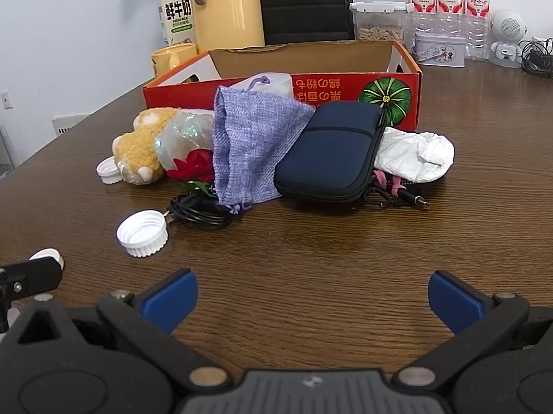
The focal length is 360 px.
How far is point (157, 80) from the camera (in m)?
0.410
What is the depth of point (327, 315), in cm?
19.7
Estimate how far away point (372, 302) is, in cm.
20.2
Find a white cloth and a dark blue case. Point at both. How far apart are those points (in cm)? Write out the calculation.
White cloth: at (418, 157), depth ~ 28.1 cm
Dark blue case: at (328, 165), depth ~ 26.5 cm
Gap in the image plane ~ 7.5 cm
Depth gap = 28.1 - 26.5 = 1.6 cm
Distance = sqrt(gap in the image plane**2 + depth gap**2) = sqrt(7.5**2 + 1.6**2) = 7.7 cm
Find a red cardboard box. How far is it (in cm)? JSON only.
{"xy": [330, 62], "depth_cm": 57.0}
